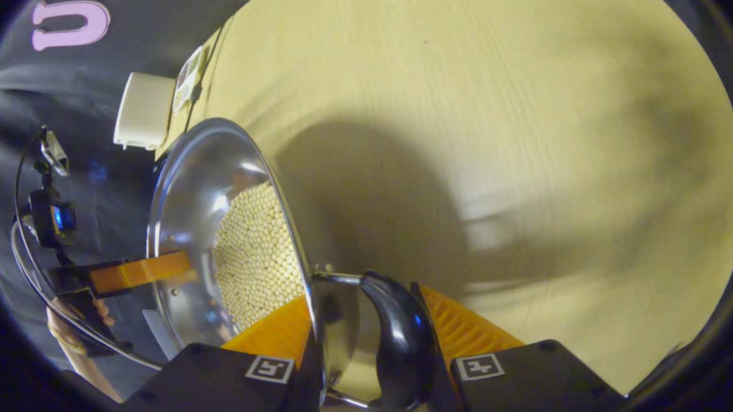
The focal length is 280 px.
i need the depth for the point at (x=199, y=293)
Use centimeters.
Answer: Around 25.9 cm
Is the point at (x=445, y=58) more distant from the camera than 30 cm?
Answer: No
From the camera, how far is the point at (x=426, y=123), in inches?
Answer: Around 7.6 in
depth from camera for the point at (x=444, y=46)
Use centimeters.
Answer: Around 17.7 cm
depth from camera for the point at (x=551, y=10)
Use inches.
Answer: Around 4.7 in
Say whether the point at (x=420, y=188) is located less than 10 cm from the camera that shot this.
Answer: No
